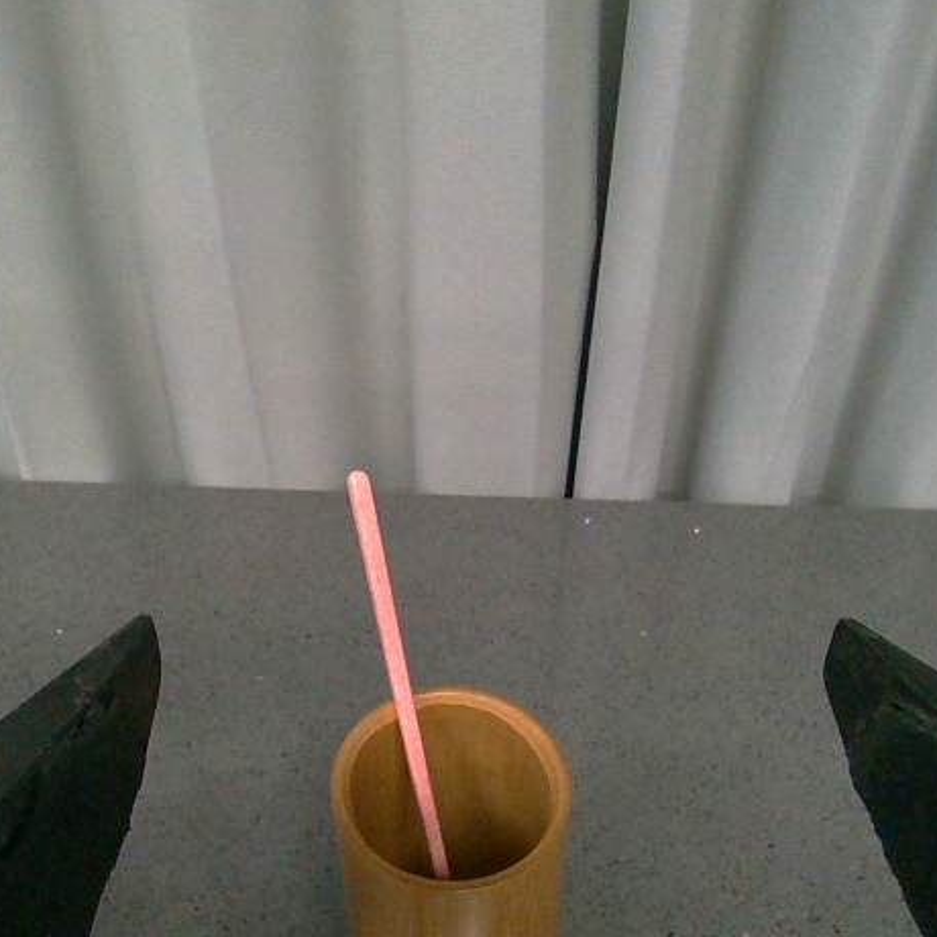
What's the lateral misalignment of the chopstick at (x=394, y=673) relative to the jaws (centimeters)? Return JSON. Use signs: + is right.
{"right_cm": -1.4}
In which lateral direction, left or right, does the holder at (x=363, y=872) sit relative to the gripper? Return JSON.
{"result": "left"}
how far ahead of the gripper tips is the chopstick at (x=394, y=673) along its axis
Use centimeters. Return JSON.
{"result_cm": 14.0}
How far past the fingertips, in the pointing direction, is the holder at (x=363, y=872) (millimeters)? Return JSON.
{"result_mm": 80}
